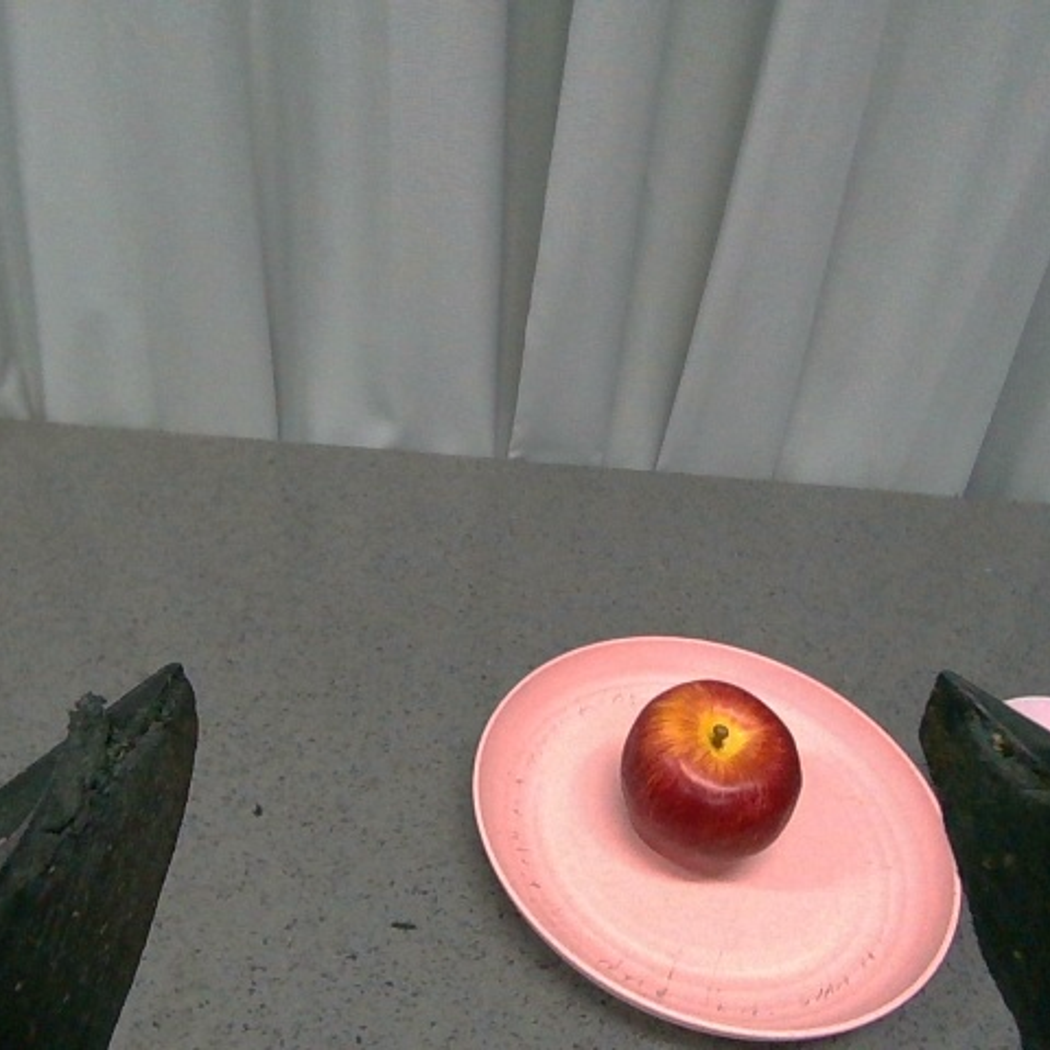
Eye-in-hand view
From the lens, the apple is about 38 centimetres away.
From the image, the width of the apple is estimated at 8 centimetres.
